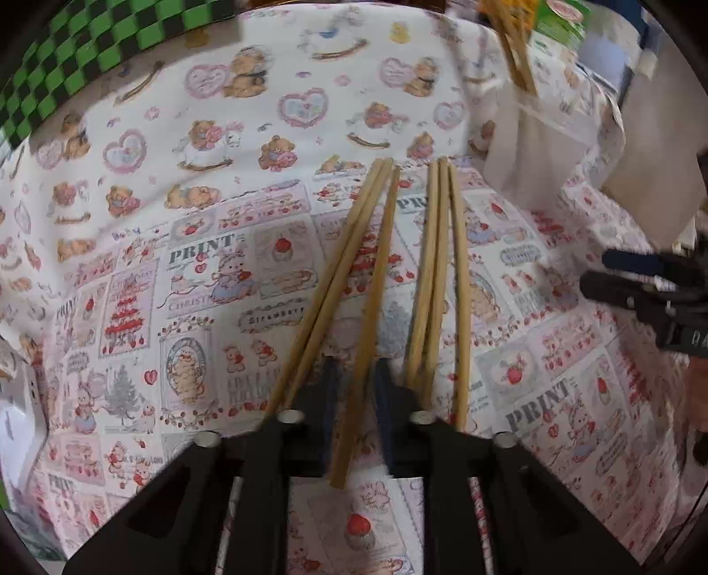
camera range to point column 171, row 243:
0.17 m
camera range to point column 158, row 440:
0.10 m
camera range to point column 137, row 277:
0.16 m
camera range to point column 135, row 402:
0.11 m
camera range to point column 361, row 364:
0.13 m
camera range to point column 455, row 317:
0.15 m
